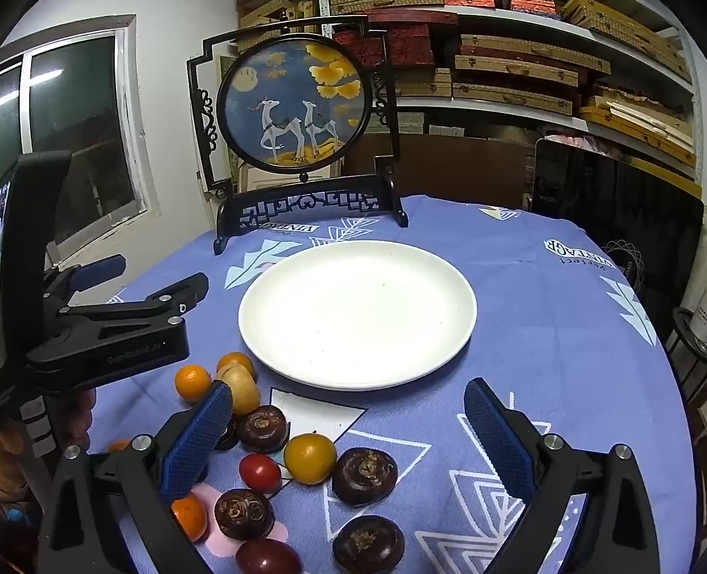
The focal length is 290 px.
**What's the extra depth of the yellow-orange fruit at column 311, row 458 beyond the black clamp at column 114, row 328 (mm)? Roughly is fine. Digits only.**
66

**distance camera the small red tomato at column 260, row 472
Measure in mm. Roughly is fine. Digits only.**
156

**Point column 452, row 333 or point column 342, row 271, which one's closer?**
point column 452, row 333

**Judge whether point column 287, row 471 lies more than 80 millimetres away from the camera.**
yes

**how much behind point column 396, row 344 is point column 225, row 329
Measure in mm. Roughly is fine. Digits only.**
45

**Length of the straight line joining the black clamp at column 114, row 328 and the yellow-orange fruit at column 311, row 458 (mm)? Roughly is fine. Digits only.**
139

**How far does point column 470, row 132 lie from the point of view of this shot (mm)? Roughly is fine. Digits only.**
1068

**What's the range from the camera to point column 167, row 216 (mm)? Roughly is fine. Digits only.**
1214

